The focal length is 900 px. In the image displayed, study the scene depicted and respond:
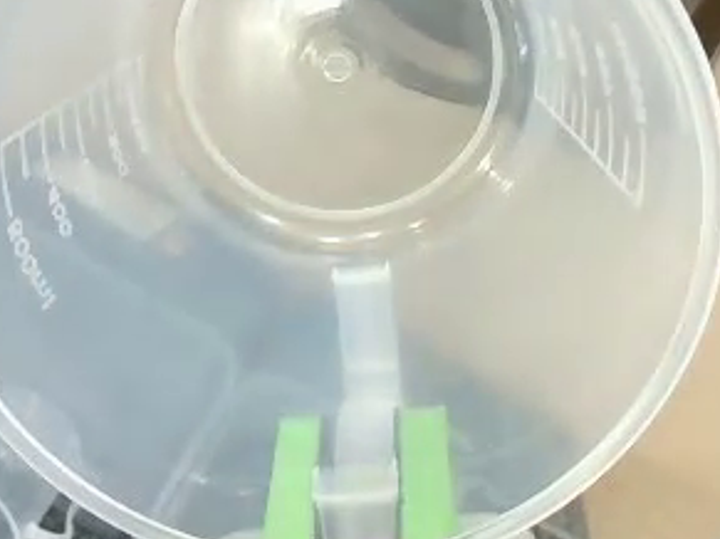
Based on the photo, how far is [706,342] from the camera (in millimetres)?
538

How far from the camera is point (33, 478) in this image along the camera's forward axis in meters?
0.562

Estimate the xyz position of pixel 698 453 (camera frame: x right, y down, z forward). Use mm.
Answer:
(229, 124, 568)

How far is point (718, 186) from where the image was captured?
0.099 meters

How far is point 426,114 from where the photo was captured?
19.3 centimetres

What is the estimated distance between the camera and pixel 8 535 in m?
0.571

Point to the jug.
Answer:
(317, 142)

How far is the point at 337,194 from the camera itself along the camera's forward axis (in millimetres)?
203

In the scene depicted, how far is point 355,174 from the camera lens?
0.201 meters

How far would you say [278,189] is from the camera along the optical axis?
0.203m
